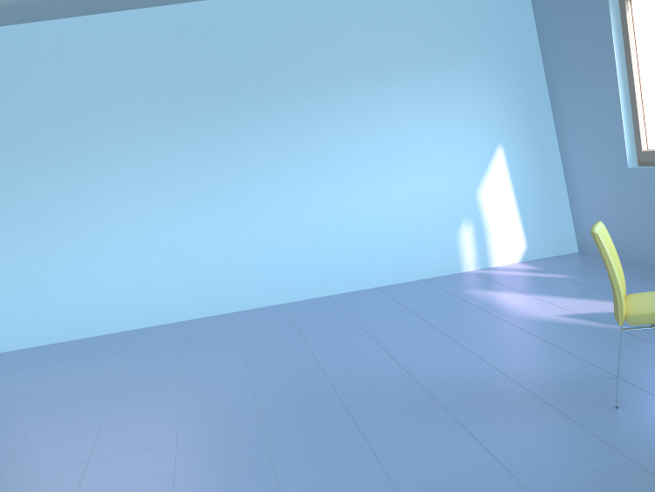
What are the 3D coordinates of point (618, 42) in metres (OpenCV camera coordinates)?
(2.05, -1.43, 5.43)

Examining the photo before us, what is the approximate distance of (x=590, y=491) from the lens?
2462mm

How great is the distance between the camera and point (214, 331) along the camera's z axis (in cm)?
566

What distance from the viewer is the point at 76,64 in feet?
19.6

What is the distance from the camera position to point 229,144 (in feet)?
20.1

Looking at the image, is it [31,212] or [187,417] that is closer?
[187,417]

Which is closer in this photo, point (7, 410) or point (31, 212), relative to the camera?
point (7, 410)

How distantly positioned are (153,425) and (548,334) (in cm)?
214

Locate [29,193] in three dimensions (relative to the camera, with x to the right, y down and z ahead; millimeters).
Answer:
(-2315, -410, 5963)

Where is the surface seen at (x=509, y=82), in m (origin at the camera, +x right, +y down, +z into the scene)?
(1.53, -1.37, 6.48)

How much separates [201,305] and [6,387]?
5.57 feet

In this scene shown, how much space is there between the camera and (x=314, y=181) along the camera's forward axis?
245 inches

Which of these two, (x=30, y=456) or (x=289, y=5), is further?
(x=289, y=5)

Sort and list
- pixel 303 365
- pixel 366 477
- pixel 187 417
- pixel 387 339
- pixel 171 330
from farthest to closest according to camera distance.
pixel 171 330 → pixel 387 339 → pixel 303 365 → pixel 187 417 → pixel 366 477

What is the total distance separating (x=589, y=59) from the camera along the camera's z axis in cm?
579

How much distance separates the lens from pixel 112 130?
6.00 m

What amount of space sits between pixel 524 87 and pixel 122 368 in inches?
156

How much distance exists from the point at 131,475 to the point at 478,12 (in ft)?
15.9

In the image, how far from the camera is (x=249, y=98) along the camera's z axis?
20.2 ft

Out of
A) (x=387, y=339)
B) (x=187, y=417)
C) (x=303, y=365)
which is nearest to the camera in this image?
(x=187, y=417)

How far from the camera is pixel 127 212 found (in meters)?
6.06

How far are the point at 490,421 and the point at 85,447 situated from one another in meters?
1.84

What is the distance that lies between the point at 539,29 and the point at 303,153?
2.27 meters
